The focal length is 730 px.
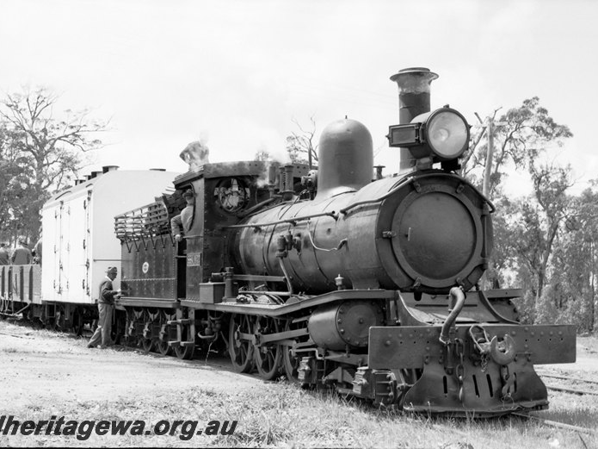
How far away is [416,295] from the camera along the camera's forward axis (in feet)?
25.8

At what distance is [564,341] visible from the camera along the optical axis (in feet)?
25.2

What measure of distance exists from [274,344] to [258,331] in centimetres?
39

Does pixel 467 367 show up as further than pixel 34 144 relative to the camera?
No

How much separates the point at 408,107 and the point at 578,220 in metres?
18.3

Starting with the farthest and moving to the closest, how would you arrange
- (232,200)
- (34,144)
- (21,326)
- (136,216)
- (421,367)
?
(34,144)
(21,326)
(136,216)
(232,200)
(421,367)

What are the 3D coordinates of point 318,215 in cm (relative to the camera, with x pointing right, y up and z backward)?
(24, 12, -895)

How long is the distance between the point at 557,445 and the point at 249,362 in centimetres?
537

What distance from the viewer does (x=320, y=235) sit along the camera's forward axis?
8.88 m

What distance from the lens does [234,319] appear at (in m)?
11.2

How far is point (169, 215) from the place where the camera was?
41.7ft

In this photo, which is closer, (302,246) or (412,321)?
(412,321)

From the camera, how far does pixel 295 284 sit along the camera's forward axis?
9773 millimetres

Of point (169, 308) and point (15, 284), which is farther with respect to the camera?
point (15, 284)

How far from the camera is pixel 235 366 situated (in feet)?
36.3

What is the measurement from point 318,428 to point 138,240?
867cm

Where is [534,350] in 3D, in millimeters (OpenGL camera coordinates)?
(2399, -1278, -7445)

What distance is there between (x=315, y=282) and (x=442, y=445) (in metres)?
3.72

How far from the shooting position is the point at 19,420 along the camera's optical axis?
6415 mm

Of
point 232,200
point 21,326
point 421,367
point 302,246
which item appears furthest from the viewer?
point 21,326

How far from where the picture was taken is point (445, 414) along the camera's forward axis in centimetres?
701

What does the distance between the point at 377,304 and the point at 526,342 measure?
5.15 feet

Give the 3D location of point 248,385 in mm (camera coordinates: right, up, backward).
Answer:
(-636, -2016, -9154)
